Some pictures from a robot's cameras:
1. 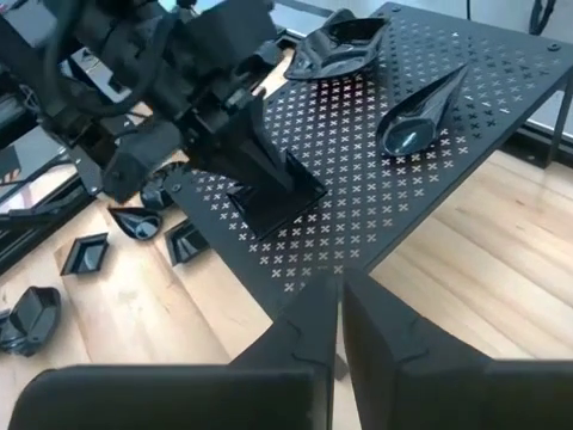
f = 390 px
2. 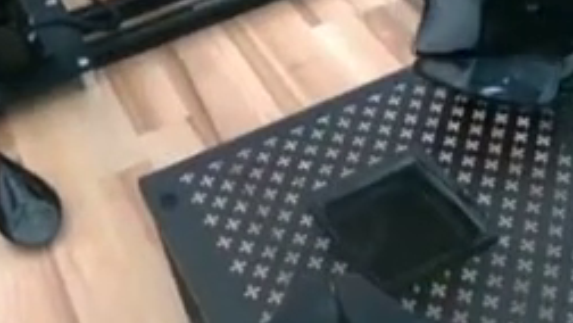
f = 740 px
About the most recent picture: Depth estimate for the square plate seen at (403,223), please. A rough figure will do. 335 mm
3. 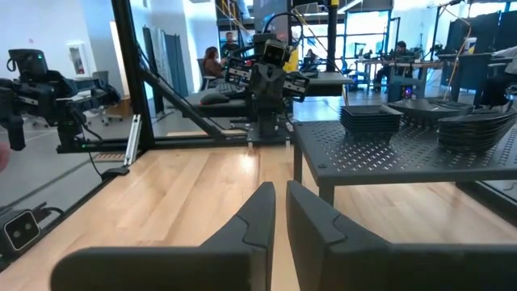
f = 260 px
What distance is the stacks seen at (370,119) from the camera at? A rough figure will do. 328 mm
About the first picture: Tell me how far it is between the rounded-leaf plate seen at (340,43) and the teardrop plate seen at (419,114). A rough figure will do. 120 mm
